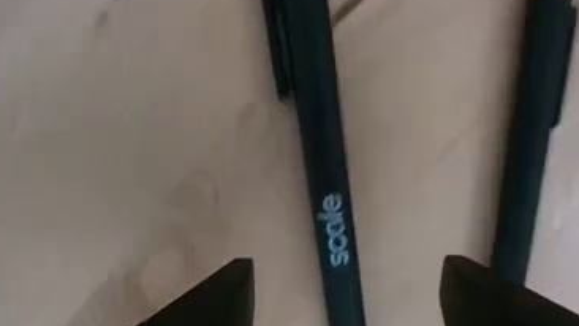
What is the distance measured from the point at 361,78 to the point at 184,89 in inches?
1.77

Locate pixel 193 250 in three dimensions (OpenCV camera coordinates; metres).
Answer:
(-0.026, 0.024, 0.138)

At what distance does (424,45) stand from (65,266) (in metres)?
0.110

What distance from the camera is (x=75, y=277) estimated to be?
0.133m

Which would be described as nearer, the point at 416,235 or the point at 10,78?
the point at 10,78

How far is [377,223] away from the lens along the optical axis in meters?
0.149

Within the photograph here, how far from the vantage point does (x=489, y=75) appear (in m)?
0.142

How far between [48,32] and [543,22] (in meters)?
0.117

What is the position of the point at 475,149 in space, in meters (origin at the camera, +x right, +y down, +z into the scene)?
(0.054, -0.004, 0.148)

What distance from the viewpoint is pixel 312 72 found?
0.121 meters

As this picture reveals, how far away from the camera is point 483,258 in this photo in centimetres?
16.1

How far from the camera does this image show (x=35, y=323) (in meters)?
0.135

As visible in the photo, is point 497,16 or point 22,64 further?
point 497,16

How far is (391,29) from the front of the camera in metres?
0.131

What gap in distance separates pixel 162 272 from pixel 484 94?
0.334 feet

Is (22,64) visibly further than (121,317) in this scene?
No

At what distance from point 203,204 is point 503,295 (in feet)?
0.259

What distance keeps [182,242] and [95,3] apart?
0.062m

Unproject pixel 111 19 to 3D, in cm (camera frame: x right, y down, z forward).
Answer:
(-4.0, -3.2, 11.6)

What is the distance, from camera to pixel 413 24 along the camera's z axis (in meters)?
0.132

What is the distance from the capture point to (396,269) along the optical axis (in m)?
0.155
